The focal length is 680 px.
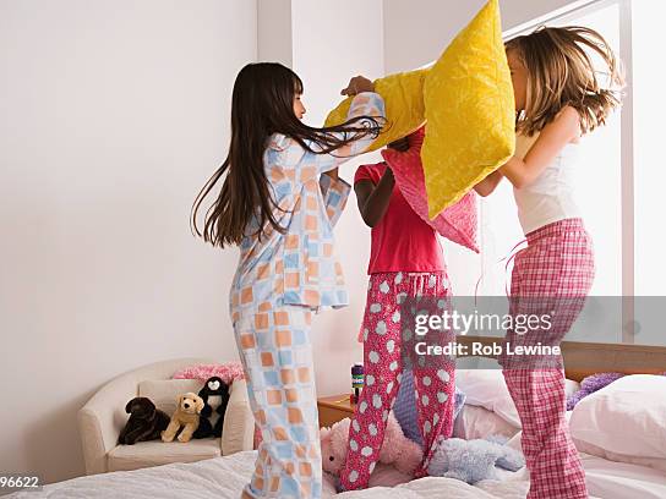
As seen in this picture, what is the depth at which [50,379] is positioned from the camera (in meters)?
2.95

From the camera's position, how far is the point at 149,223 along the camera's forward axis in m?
3.23

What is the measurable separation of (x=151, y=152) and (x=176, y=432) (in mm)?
1319

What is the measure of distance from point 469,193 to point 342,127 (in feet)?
1.93

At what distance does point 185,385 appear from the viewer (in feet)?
9.92

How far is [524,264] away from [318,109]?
6.48 ft

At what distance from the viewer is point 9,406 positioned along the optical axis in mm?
2857

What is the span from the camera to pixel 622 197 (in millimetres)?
2469

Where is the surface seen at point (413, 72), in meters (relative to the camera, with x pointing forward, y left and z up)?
(1.71, -0.20, 0.45)

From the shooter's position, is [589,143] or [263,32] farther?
[263,32]

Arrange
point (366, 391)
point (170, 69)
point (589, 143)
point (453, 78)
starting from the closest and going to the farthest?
point (453, 78) < point (366, 391) < point (589, 143) < point (170, 69)

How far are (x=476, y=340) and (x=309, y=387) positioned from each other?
164 cm

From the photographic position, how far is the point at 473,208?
2.08m

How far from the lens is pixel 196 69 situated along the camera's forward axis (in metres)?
3.41

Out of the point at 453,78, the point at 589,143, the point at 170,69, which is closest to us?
the point at 453,78

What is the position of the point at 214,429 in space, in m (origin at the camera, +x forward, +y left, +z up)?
(2.85, 0.50, -0.76)

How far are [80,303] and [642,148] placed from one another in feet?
7.83

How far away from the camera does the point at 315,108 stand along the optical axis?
333 centimetres

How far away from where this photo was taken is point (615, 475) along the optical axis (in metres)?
1.74

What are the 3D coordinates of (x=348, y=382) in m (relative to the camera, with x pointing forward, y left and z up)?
(3.46, -0.08, -0.68)

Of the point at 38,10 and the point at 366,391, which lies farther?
the point at 38,10

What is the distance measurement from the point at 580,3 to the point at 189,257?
2.06 meters

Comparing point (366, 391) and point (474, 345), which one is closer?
point (366, 391)
